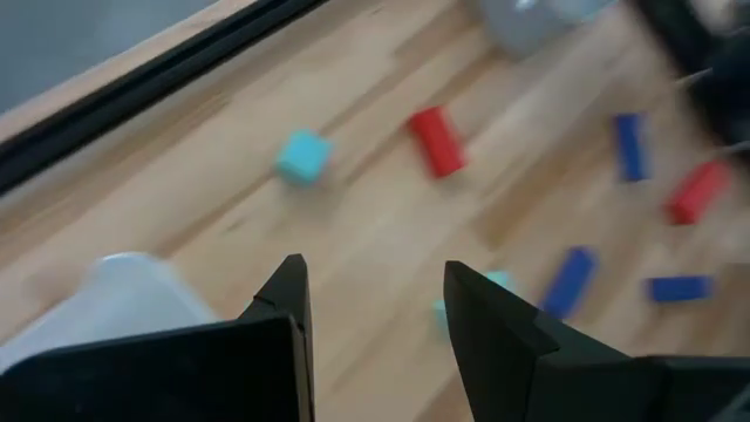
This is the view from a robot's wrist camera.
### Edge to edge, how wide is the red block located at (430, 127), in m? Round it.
0.03

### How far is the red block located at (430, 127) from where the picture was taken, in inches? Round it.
13

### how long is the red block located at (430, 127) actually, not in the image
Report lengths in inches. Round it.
2

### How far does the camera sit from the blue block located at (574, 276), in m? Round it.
0.36

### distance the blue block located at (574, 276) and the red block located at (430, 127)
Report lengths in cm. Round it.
20

